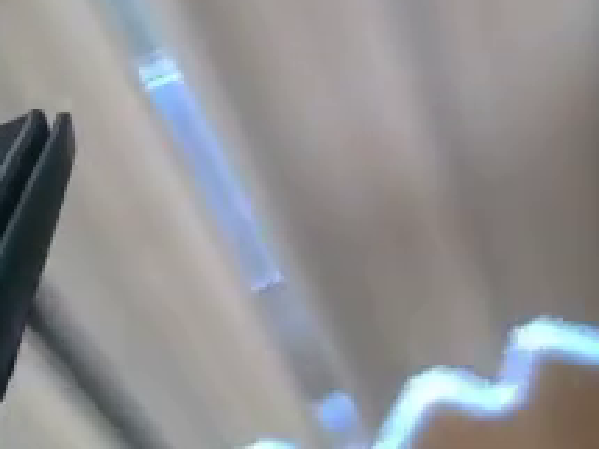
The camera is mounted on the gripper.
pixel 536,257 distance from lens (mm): 1002
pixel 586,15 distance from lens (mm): 790
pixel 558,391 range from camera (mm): 1197
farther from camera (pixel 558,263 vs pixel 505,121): pixel 558,263
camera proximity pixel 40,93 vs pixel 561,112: pixel 40,93
